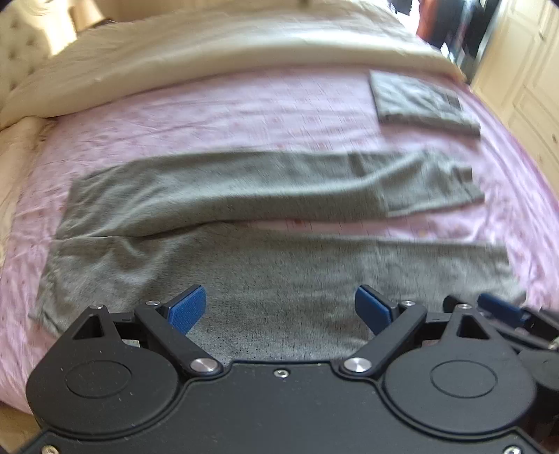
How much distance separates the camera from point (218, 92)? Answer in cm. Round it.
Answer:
roughly 60 cm
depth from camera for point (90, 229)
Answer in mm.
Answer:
roughly 368 mm
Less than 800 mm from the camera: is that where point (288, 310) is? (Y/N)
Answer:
Y
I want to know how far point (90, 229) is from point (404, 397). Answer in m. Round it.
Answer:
roughly 0.49 m
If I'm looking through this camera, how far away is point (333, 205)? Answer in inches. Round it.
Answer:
roughly 15 in
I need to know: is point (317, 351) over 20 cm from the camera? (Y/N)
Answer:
Y
